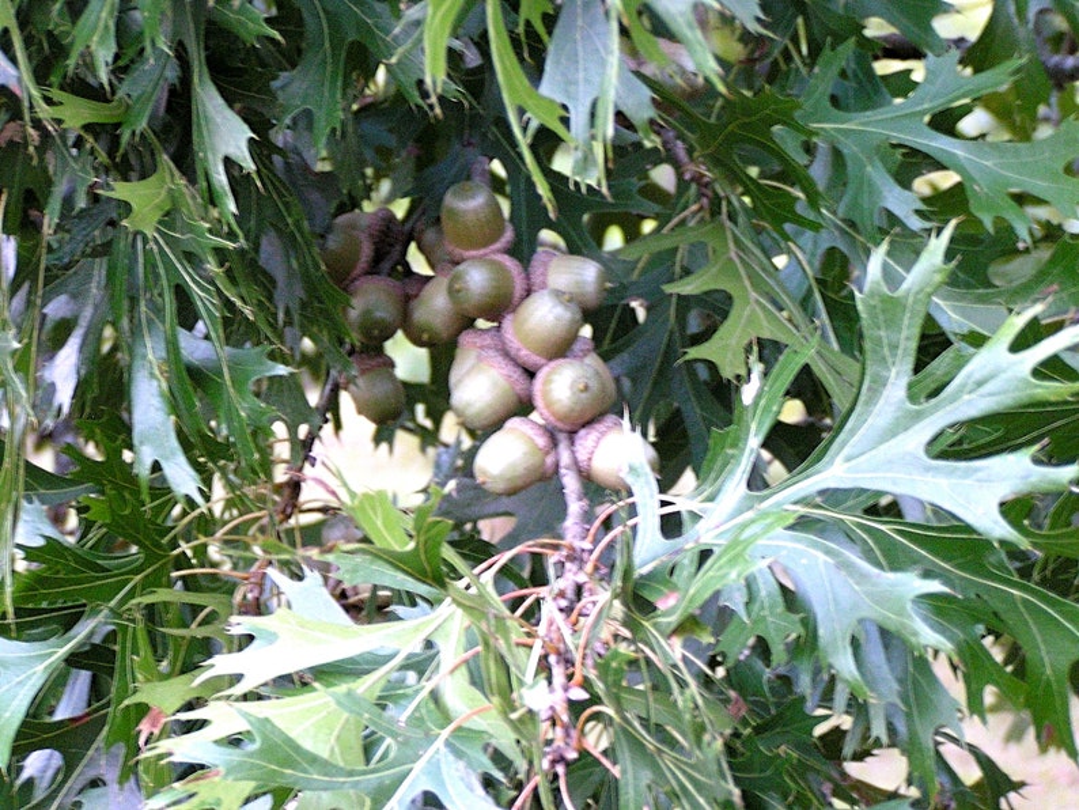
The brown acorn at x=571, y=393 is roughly 1.7 cm across.
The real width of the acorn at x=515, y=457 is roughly 1.5 cm.
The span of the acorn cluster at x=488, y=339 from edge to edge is 5.9 cm.
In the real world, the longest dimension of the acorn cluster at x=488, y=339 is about 9.3 cm.
